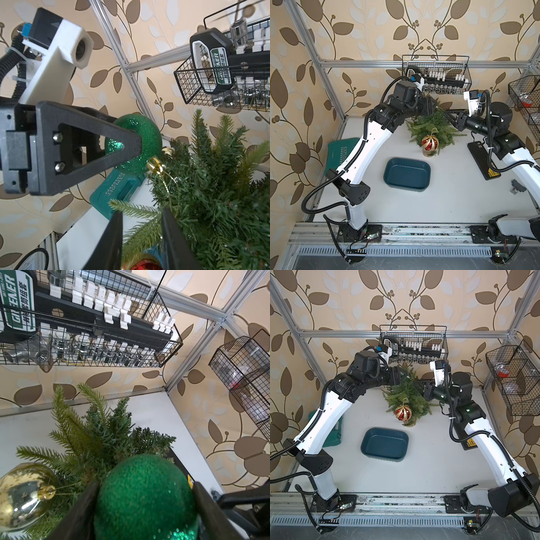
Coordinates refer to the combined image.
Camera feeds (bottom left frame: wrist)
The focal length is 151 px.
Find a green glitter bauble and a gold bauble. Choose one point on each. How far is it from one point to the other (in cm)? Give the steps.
Green glitter bauble: at (145, 494), depth ≈ 6.9 cm
Gold bauble: at (17, 496), depth ≈ 13.8 cm
Offset in the image plane ≈ 12.5 cm
Depth offset = 13.8 - 6.9 = 6.9 cm
Total distance = sqrt(offset in the image plane^2 + depth offset^2) = sqrt(12.5^2 + 6.9^2) = 14.3 cm
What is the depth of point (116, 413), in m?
0.19
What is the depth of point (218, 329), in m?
0.62
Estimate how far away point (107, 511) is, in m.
0.07
